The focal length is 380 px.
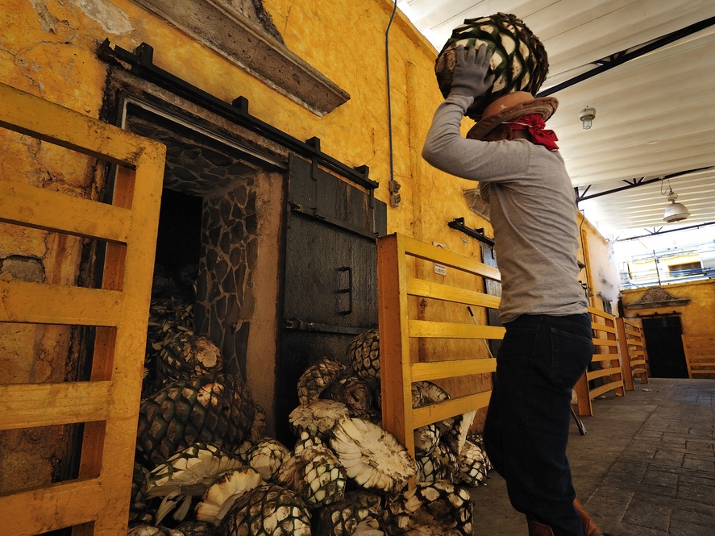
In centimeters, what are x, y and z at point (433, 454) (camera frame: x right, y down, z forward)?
(43, 105, 213)

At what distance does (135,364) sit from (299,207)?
1.76 metres

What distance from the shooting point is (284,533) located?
4.27ft

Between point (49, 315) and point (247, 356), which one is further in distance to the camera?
point (247, 356)

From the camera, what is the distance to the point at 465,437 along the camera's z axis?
2.37 m

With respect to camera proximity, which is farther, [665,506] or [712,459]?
[712,459]

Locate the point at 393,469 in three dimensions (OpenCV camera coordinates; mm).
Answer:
(161, 884, 1663)

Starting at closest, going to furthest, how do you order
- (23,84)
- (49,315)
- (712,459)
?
1. (49,315)
2. (23,84)
3. (712,459)

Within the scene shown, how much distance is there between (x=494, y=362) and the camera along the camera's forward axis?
2544 millimetres

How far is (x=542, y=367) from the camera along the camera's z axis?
1135 mm

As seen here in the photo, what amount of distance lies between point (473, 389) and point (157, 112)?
417cm

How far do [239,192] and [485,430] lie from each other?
2.56 m

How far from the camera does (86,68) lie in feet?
6.35

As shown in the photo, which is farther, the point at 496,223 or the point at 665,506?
the point at 665,506

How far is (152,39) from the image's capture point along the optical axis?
7.26 ft

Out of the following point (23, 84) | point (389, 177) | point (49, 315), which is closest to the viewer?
point (49, 315)

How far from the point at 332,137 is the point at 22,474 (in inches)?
111

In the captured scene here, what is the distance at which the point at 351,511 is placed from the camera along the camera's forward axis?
4.83 ft

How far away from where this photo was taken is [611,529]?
1585 millimetres

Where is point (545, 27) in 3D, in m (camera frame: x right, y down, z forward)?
(2.41, -3.07, 4.78)

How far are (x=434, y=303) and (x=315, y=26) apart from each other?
2.84m

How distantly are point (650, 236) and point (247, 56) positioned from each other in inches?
807

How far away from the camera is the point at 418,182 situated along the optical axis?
421 centimetres
